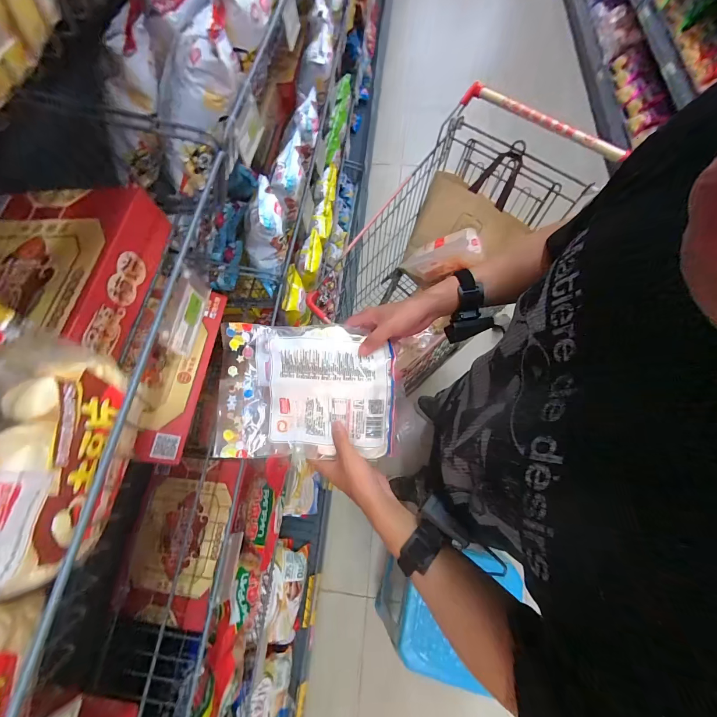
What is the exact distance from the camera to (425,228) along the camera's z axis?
1.076 meters

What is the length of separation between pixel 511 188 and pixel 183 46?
84.4cm

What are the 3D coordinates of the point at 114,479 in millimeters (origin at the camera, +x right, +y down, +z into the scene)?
(-248, 123, 329)

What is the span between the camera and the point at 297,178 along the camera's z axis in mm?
742

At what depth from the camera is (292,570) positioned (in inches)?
42.24

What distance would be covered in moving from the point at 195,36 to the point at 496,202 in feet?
2.755

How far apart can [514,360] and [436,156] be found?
37.97 inches

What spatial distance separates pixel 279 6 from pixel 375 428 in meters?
0.761

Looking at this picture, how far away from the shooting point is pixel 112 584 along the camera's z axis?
0.742 metres

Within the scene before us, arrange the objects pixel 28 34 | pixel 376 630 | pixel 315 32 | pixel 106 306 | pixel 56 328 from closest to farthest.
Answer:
pixel 28 34 < pixel 56 328 < pixel 106 306 < pixel 315 32 < pixel 376 630

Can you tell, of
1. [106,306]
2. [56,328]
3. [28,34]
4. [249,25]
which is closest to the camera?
[28,34]

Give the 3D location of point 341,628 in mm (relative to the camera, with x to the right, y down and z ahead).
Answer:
(-75, 1173, 1409)

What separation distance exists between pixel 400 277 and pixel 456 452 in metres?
1.011

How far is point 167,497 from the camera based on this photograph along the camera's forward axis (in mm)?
872

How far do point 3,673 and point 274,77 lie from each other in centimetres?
133.8

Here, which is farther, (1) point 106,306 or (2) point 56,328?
(1) point 106,306

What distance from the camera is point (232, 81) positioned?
1.469ft

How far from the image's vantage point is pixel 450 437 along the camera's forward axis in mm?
411

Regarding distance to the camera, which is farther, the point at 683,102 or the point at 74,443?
the point at 683,102

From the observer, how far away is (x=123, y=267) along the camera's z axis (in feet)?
1.470

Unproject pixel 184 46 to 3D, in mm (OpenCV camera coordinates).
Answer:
(-225, -405, 420)

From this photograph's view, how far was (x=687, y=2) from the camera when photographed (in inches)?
59.32

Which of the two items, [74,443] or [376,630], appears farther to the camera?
[376,630]
